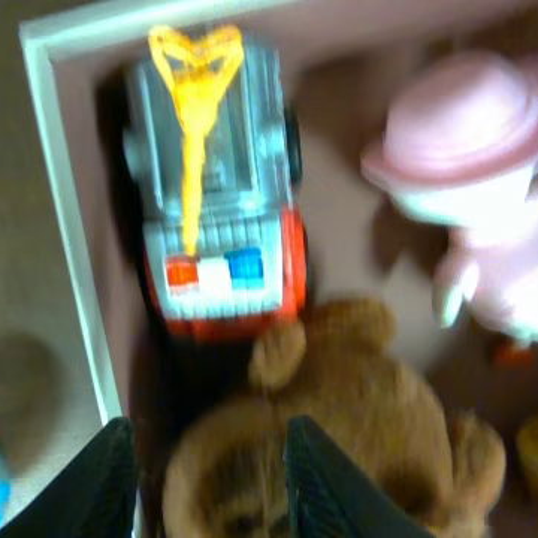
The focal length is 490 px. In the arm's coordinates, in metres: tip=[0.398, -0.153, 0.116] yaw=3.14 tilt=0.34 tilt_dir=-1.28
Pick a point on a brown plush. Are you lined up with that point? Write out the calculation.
Brown plush: at (328, 375)
Where the gripper would land: (233, 347)
Gap right in the picture: about 0.030 m
Gap up in the picture: about -0.006 m
Picture right, in the arm's axes = (cos(yaw), sin(yaw)) = (cos(3.14), sin(3.14)) = (-1.000, 0.002)
Picture up, in the arm's axes = (-sin(yaw), cos(yaw)) = (-0.002, -1.000)
Move = gap right * picture right + gap up * picture up = 0.030 * (-1.000, 0.002) + (-0.006) * (-0.002, -1.000) = (-0.030, 0.006) m
Goal = tip + move = (0.398, -0.153) + (-0.030, 0.006) = (0.368, -0.147) m
Distance to move = sqrt((-0.030)^2 + 0.006^2) = 0.031 m
Lined up (within 0.02 m)? 0.031 >= 0.02, so no
